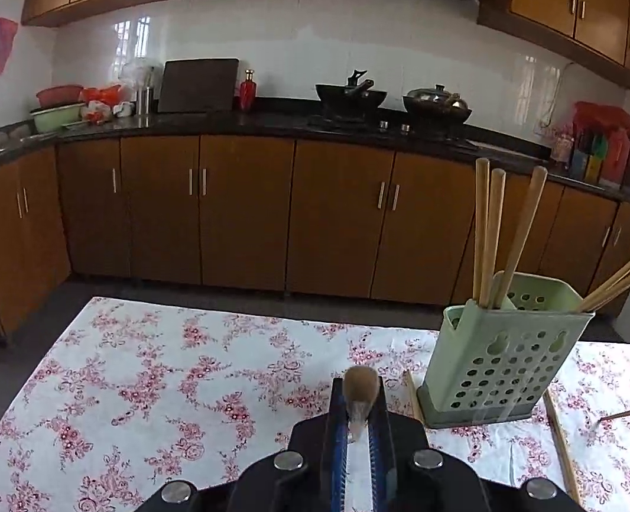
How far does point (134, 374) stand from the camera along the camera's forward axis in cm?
32.3

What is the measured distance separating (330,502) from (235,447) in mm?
241

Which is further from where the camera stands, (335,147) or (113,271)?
(113,271)

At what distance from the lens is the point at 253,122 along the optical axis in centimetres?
136.6

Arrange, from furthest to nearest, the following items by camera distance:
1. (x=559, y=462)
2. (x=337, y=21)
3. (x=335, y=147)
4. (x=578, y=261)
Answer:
(x=337, y=21)
(x=578, y=261)
(x=335, y=147)
(x=559, y=462)

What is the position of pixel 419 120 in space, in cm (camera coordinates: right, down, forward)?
(43.4, -59.6, 146.6)

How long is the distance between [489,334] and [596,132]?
2034 mm

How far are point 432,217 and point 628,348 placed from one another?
3.326 feet

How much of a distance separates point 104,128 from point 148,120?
209mm

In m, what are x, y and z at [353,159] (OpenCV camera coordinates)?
(0.136, -0.359, 1.313)

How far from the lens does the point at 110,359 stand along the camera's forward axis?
336 millimetres

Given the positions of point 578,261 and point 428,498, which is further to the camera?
point 578,261

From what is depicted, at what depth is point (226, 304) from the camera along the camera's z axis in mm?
1530

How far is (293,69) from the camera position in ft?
5.48

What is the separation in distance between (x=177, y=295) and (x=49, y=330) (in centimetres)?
61.5

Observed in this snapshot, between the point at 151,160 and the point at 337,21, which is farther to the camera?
the point at 337,21

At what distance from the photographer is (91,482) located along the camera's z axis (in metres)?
0.21

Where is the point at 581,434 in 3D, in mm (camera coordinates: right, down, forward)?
(283, 186, 277)

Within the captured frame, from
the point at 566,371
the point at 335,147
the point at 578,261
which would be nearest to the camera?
the point at 566,371

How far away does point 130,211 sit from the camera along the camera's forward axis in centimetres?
141.9

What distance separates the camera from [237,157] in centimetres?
132.2

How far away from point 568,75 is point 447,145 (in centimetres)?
112.0

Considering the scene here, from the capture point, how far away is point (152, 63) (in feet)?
5.38
